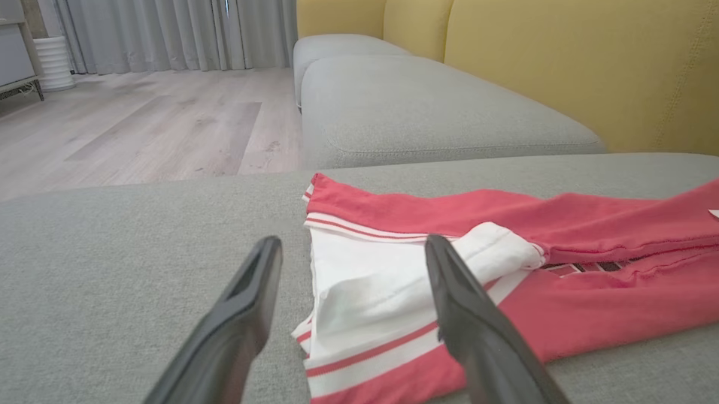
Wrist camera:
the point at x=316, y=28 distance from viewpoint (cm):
257.2
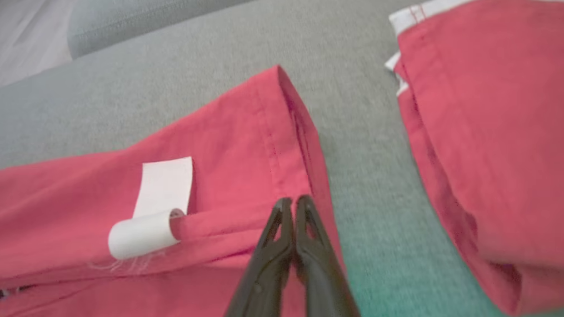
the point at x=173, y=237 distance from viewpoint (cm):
10.7
